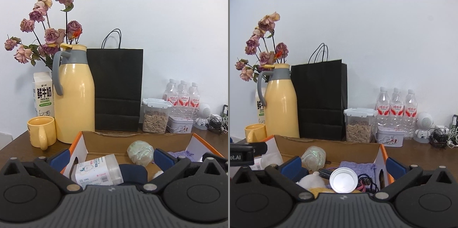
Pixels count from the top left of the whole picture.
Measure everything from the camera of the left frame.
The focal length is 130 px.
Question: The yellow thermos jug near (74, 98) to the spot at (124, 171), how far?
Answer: Roughly 24.0 centimeters

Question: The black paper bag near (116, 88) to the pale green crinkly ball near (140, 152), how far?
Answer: Roughly 28.3 centimeters

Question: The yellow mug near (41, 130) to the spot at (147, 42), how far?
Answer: Roughly 56.0 centimeters

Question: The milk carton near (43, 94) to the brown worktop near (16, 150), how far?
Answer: Roughly 23.0 centimeters

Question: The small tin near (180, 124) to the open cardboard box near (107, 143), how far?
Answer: Roughly 32.7 centimeters

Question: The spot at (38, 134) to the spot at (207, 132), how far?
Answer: Roughly 71.0 centimeters

